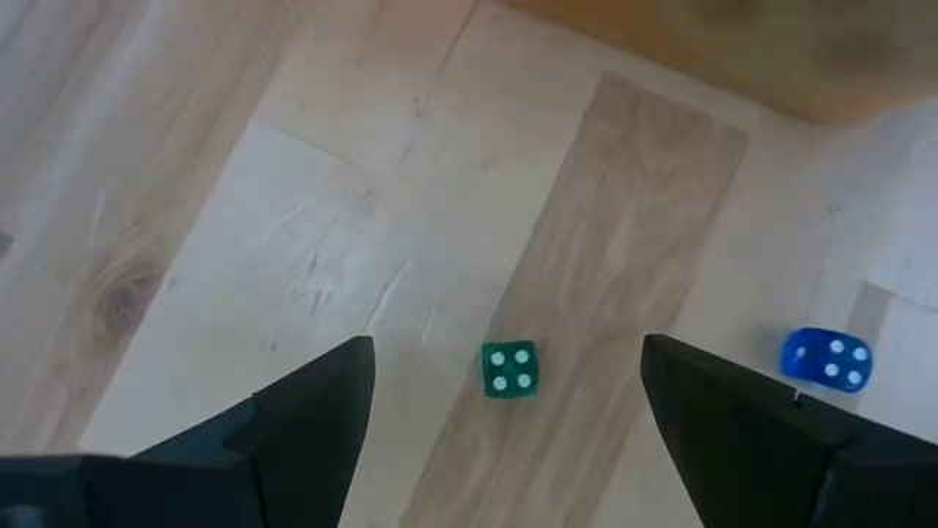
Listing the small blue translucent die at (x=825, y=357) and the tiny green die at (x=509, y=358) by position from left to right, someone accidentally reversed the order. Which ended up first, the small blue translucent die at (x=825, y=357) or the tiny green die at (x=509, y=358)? The small blue translucent die.
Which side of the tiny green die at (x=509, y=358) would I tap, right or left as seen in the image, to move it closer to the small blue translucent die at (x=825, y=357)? Left.
